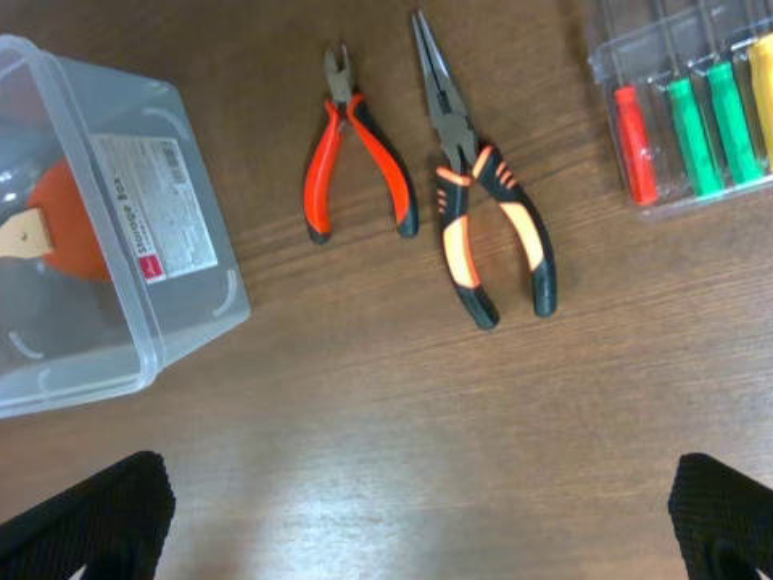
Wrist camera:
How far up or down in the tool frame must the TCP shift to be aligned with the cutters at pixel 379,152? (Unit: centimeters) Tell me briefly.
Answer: Move 2 centimetres up.
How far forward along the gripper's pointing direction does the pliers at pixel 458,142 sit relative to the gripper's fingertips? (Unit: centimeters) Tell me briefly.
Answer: 20 centimetres in the pointing direction.
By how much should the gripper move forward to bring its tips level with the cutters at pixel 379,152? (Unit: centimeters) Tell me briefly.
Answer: It's 22 centimetres.
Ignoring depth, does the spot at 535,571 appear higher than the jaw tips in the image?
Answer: No.
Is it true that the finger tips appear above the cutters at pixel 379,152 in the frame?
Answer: No.
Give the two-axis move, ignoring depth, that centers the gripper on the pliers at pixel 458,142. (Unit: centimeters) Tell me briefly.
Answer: Move 2 centimetres right and 3 centimetres up.
